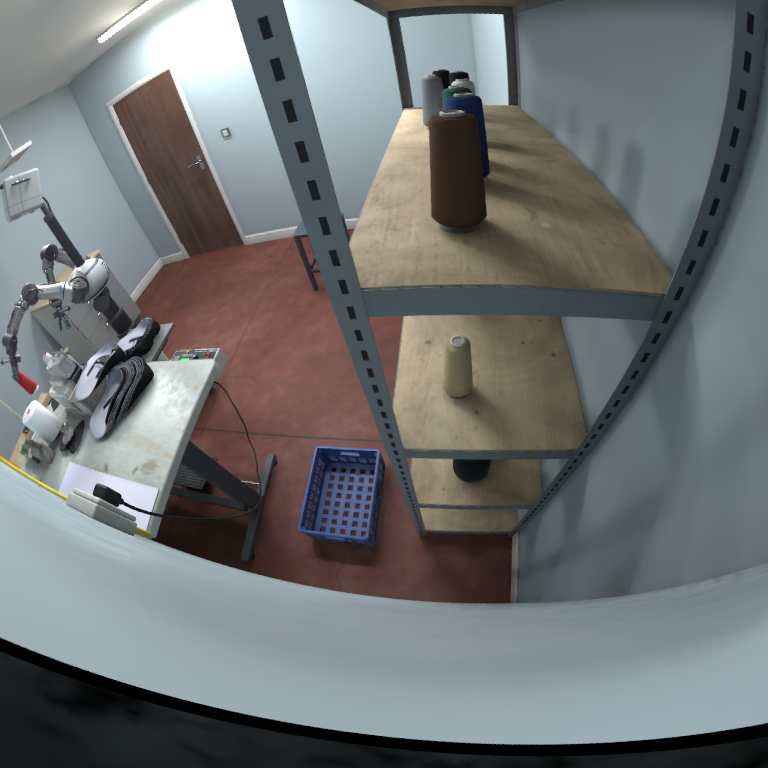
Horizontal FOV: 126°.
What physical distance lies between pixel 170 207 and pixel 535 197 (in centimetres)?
375.4

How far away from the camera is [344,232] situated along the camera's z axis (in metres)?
0.304

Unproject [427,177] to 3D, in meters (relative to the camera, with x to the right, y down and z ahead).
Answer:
(0.075, -0.355, 0.527)

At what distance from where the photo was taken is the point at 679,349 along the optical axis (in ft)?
1.041

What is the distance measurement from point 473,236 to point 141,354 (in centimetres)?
140.9

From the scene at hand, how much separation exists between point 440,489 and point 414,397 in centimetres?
40.9

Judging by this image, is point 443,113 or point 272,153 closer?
point 443,113

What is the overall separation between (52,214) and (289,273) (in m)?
1.936

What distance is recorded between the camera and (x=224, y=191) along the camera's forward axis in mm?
2704

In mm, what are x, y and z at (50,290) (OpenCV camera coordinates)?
(-1429, -401, 976)

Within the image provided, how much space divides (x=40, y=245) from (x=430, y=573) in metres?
3.805

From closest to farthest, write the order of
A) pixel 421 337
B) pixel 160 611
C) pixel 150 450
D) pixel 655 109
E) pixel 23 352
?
pixel 160 611, pixel 655 109, pixel 421 337, pixel 150 450, pixel 23 352

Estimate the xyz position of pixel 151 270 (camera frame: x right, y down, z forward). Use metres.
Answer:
(-2.691, -1.314, 3.286)

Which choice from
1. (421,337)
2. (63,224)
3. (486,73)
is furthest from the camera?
(63,224)

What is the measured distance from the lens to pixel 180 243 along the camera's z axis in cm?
321.8

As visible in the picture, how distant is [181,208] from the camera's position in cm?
285.6

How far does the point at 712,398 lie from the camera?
0.253 m

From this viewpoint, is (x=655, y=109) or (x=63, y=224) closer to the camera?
(x=655, y=109)

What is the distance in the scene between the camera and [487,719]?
0.013 metres

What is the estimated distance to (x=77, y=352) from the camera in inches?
89.04

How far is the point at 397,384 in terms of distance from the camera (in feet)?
2.552

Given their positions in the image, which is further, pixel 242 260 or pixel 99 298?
pixel 242 260

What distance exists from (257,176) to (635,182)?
309.6 centimetres
